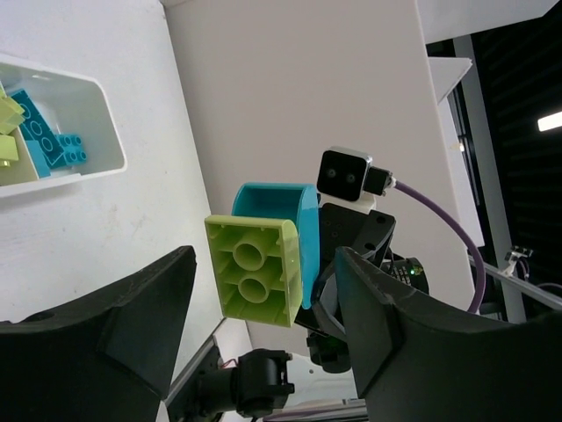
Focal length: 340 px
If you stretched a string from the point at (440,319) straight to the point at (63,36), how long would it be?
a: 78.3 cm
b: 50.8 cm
b: 50.8 cm
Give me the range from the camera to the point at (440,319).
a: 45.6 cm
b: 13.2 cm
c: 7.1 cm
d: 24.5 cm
c: 7.1 cm
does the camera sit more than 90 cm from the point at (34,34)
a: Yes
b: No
b: No
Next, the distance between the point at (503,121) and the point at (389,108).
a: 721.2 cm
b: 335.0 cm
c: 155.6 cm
b: 335.0 cm
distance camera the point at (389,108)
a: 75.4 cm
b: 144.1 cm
a: 75.4 cm
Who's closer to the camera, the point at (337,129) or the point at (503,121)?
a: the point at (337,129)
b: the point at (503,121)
a: the point at (337,129)
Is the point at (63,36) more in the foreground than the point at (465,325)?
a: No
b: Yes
a: No
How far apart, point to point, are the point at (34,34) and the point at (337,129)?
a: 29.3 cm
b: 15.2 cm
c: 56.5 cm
c: 56.5 cm
